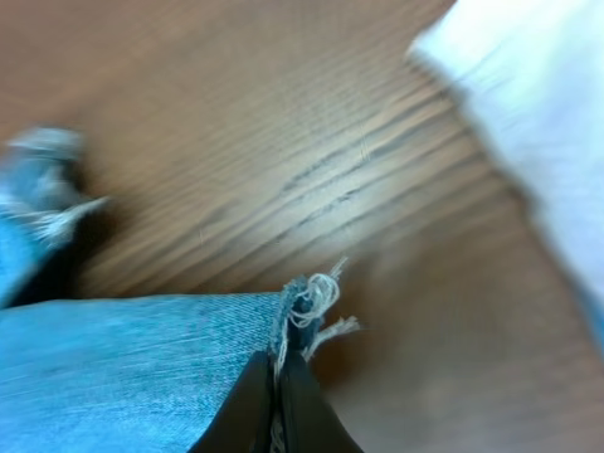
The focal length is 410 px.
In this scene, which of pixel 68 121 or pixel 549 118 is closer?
pixel 549 118

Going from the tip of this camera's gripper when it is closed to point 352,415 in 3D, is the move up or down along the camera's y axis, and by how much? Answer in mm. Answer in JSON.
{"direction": "down", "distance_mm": 55}

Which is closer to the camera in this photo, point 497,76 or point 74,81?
point 497,76

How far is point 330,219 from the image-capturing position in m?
0.193

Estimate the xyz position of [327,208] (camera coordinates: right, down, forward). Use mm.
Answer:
(12, -9, 193)

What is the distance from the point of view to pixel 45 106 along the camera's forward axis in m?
0.220

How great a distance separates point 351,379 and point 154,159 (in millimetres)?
148

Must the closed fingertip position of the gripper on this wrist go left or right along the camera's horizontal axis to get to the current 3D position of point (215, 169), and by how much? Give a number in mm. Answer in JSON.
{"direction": "left", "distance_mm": 37}

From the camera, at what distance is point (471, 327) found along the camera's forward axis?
0.600ft

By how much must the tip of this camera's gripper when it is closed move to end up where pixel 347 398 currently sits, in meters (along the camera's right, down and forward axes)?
(0.028, 0.046, 0.099)

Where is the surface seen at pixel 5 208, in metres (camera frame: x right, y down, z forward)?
(-0.158, -0.010, 0.206)

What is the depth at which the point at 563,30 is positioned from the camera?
15.9 centimetres

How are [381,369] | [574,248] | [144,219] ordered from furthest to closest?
[144,219], [381,369], [574,248]

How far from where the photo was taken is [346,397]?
0.194 meters

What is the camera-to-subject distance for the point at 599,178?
0.160 m

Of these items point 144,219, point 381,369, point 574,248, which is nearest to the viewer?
point 574,248

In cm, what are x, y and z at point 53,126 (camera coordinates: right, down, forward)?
(-14.0, -5.6, 22.0)

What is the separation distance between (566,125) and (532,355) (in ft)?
0.312

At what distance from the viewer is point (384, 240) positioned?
0.189 m

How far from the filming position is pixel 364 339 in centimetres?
19.2

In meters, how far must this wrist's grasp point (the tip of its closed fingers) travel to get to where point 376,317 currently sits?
0.104

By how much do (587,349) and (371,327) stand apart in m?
0.087

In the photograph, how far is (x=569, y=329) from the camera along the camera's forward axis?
0.176m

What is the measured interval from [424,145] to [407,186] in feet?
0.064

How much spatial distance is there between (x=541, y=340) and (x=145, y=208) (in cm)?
19.5

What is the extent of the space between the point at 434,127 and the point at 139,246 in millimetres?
157
